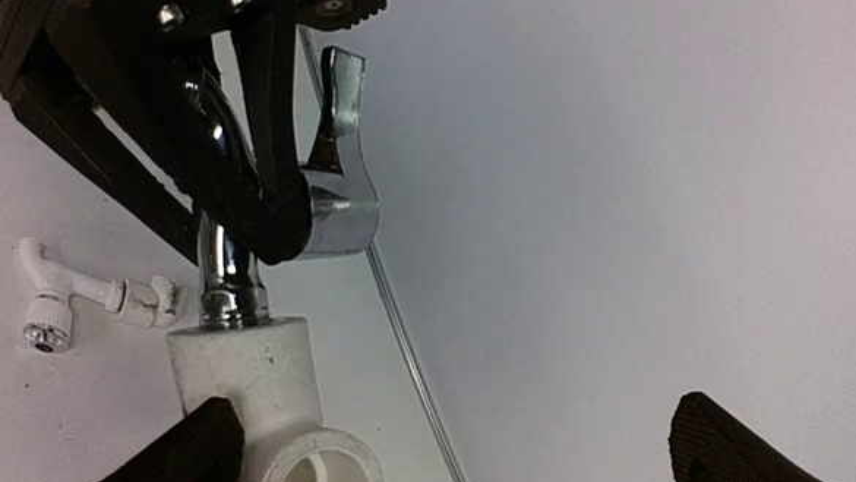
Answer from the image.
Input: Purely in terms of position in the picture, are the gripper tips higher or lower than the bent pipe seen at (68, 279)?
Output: lower
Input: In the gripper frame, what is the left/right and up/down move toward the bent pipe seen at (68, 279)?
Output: 305 mm left, 122 mm down
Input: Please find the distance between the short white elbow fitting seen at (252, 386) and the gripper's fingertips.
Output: 47 mm
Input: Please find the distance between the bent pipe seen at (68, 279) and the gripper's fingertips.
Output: 374 mm
